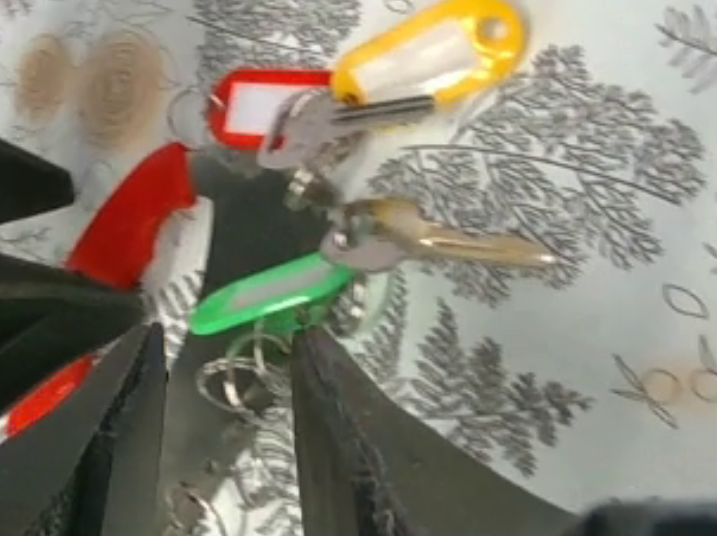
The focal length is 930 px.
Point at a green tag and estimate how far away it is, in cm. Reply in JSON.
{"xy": [307, 281], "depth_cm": 22.1}
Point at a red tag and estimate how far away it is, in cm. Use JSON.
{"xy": [250, 96], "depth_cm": 25.7}
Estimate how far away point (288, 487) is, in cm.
23.9
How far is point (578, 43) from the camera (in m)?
0.203
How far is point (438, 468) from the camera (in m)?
0.089
